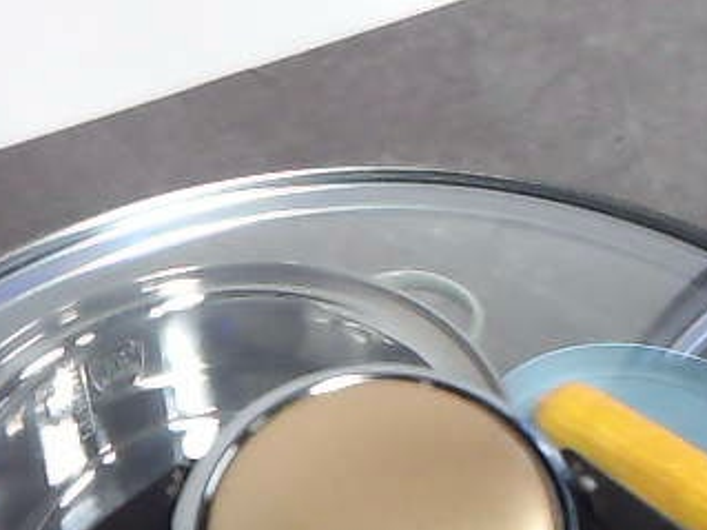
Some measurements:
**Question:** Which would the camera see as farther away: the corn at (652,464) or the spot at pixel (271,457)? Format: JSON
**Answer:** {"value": "corn at (652,464)"}

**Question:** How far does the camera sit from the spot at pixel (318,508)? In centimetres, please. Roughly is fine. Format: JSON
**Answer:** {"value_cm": 10}

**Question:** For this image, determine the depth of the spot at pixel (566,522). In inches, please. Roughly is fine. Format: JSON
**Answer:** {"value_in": 4}

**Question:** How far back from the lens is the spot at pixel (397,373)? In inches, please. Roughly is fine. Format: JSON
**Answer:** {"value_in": 4}

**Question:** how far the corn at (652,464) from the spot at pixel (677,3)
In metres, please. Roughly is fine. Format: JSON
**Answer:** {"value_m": 0.66}

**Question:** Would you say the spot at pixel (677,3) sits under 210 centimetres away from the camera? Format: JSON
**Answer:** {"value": true}

